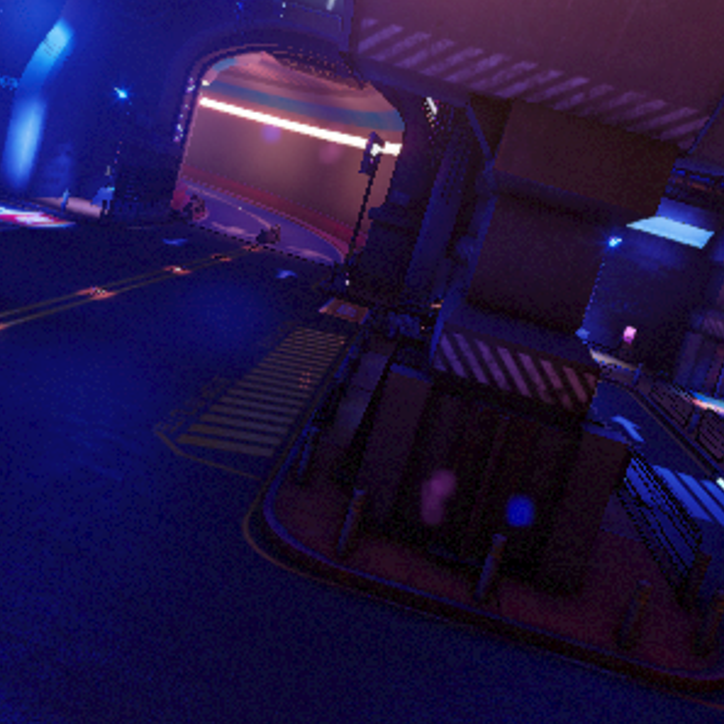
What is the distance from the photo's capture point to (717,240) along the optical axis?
3922 centimetres

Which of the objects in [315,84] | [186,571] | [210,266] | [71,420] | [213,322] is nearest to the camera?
[186,571]

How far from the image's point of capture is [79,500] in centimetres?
1189

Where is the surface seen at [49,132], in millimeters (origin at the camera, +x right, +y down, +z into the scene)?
(-14961, -11126, 36868)

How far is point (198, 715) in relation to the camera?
8474 millimetres

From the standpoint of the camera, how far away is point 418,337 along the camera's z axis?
16165 millimetres

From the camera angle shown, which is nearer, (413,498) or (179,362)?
(413,498)

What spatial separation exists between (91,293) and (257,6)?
75.7 feet

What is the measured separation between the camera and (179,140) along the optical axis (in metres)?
45.4

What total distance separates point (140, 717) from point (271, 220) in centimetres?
5706

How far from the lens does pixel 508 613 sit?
1199 cm

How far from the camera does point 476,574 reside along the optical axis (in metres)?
12.8

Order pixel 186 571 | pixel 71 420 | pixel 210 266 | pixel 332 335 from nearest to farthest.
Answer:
pixel 186 571 → pixel 71 420 → pixel 332 335 → pixel 210 266

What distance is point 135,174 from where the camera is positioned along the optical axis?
38105mm

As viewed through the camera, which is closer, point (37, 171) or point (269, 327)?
point (269, 327)

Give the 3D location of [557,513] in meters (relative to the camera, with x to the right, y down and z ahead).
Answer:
(3.19, 2.40, 12.94)

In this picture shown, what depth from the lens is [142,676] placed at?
28.8 ft

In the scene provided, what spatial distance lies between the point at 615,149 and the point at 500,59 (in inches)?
92.4

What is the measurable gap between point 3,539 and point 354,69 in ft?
30.9

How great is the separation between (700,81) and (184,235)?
33.3 m

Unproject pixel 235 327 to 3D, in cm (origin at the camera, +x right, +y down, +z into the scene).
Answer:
(-401, -119, 2480)

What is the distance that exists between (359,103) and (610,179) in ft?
162

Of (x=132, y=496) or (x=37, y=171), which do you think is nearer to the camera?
(x=132, y=496)
